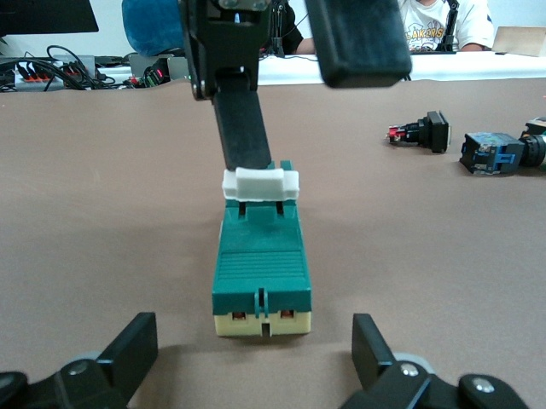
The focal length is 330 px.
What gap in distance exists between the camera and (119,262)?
203 mm

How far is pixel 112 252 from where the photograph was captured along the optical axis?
21.2 cm

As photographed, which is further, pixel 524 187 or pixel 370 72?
pixel 524 187

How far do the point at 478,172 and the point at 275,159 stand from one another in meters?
0.193

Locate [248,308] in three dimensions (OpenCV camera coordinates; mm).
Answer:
(-12, 44, 144)

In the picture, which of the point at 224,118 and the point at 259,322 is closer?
the point at 259,322

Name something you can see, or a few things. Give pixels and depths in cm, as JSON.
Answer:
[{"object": "dark-green block", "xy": [259, 263], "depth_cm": 15.6}, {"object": "white lever", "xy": [259, 182], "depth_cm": 18.5}]

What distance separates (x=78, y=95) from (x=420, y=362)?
2.344 feet

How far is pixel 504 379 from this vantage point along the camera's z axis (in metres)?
0.136

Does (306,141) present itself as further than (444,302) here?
Yes

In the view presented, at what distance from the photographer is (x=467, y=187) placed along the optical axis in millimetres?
284

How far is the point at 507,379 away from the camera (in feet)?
0.445

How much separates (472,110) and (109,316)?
55.4 cm

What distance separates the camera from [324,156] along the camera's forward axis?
1.150 feet

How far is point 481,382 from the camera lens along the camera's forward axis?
0.096 metres

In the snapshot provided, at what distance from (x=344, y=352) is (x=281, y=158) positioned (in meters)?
0.233

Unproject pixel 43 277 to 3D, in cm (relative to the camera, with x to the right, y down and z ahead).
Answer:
(-13.7, 4.1, 19.2)

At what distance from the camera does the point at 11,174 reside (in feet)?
1.045
